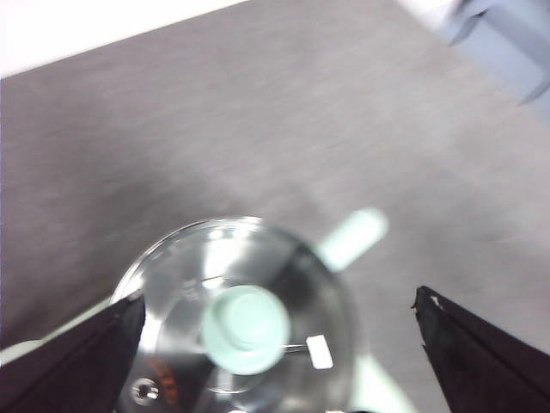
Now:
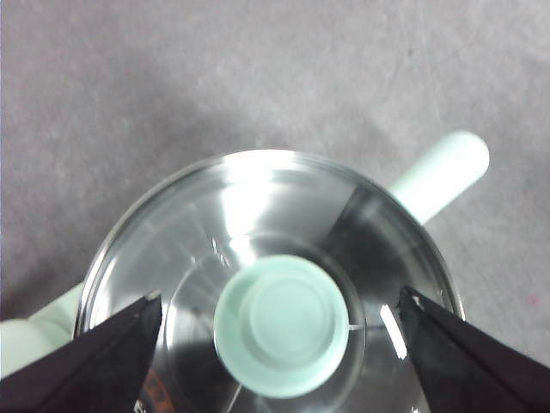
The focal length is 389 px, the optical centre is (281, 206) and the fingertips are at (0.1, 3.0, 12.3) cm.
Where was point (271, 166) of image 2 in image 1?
[239, 228]
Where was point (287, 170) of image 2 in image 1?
[250, 232]
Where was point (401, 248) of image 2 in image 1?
[323, 290]
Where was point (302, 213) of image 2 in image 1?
[257, 263]
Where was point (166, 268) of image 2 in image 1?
[162, 298]
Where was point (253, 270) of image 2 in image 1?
[228, 292]
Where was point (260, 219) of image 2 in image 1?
[230, 266]
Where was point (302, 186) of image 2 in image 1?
[259, 244]
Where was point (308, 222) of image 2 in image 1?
[261, 270]
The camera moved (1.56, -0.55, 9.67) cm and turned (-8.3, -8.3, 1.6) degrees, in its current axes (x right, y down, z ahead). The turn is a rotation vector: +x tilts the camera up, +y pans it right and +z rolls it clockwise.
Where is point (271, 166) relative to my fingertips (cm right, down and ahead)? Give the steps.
Match in image 1: (239, 228)
Lens distortion: small
Corrected for the turn = (239, 228) rotated by (8.3, 8.3, -1.6) degrees = (295, 172)
Parallax in x = 295 − 271 = 24 px
Pixels from centre = 295 − 281 = 14 px
Depth = (focal length × move right − pixels from centre × move ahead) ÷ parallax = (389 × 1.56 − 14 × 9.67) ÷ 24 = (606.84 − 135.38) ÷ 24 = 471.46 ÷ 24 = 19.6 cm
Right of the camera = (x − centre x) × depth ÷ focal length = (271 − 281) × 19.6 ÷ 389 = -0.5 cm
Down from the camera = (y − centre y) × depth ÷ focal length = (166 − 206) × 19.6 ÷ 389 = -2.0 cm
From the fingertips = (right, down, depth) − fingertips = (-0.5, -2.0, 19.6) − (0.1, 3.0, 12.3) = (-0.6, -5.0, 7.3) cm
Would the fingertips close on that exact spot? no
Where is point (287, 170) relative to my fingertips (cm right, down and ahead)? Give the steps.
Match in image 1: (250, 232)
Lens distortion: small
Corrected for the turn = (250, 232) rotated by (8.3, 8.3, -1.6) degrees = (306, 176)
Parallax in x = 306 − 287 = 19 px
Pixels from centre = 306 − 281 = 25 px
Depth = (focal length × move right − pixels from centre × move ahead) ÷ parallax = (389 × 1.56 − 25 × 9.67) ÷ 19 = (606.84 − 241.75) ÷ 19 = 365.09 ÷ 19 = 19.2 cm
Right of the camera = (x − centre x) × depth ÷ focal length = (287 − 281) × 19.2 ÷ 389 = 0.3 cm
Down from the camera = (y − centre y) × depth ÷ focal length = (170 − 206) × 19.2 ÷ 389 = -1.8 cm
From the fingertips = (right, down, depth) − fingertips = (0.3, -1.8, 19.2) − (0.1, 3.0, 12.3) = (0.2, -4.8, 6.9) cm
Would the fingertips close on that exact spot? no
